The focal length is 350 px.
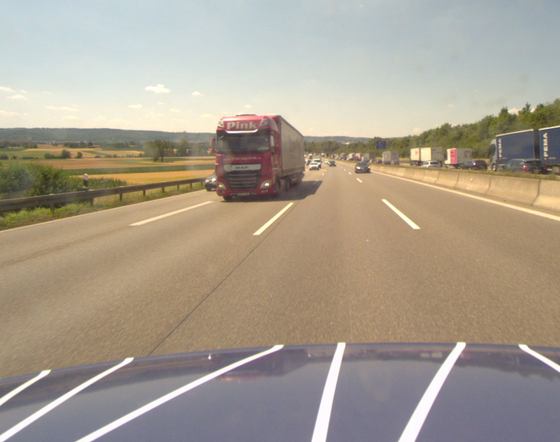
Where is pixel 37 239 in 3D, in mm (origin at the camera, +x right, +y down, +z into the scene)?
(-5883, 342, 10223)

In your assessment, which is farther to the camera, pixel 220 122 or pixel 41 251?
pixel 220 122

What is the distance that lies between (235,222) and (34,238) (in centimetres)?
496

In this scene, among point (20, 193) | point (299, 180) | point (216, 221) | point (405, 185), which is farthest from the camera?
point (299, 180)

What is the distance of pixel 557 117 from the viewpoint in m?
59.5

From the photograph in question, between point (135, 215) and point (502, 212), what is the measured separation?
12403mm

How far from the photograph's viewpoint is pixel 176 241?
8800 millimetres

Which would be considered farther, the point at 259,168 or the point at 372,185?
the point at 372,185

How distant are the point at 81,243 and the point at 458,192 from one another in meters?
14.4

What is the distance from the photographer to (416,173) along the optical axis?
2624cm

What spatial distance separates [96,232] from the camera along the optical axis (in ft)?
35.8

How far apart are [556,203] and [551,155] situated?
2298cm

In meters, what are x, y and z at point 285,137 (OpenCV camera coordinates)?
(0.39, -4.58, 19.08)

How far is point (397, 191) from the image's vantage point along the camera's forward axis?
57.6ft

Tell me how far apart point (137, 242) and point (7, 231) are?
5164mm

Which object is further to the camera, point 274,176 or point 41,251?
point 274,176

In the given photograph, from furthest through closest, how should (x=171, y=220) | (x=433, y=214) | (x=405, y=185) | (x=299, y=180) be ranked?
(x=299, y=180) → (x=405, y=185) → (x=171, y=220) → (x=433, y=214)

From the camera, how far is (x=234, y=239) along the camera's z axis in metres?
8.47

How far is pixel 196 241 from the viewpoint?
340 inches

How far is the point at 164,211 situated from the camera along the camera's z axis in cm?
1451

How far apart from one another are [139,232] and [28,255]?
7.90 ft

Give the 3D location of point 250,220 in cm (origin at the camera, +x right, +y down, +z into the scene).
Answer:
(-78, -6, 1095)

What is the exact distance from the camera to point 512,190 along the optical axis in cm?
1098
